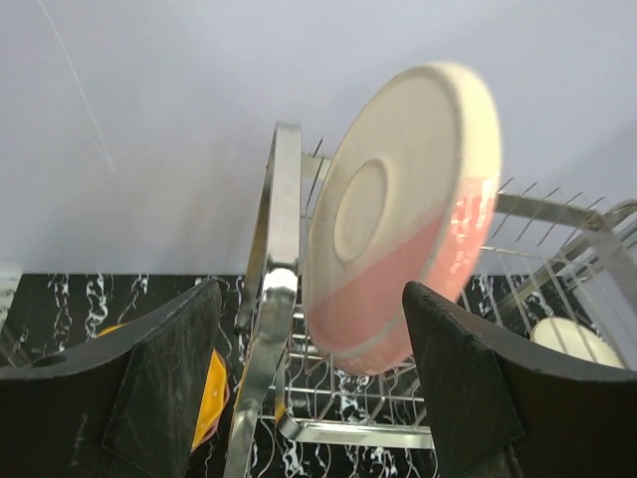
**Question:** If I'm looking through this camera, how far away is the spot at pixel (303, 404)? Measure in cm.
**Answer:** About 58.5 cm from the camera.

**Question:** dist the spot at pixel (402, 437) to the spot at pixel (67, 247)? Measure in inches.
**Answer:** About 22.2 in, straight-line.

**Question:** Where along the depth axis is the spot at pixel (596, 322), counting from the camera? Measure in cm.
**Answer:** Roughly 85.5 cm from the viewpoint.

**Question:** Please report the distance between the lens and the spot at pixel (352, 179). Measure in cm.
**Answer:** I'd say 28.2 cm.

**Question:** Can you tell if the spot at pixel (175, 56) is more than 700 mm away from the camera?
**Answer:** No

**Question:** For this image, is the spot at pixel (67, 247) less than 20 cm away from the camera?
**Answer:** No

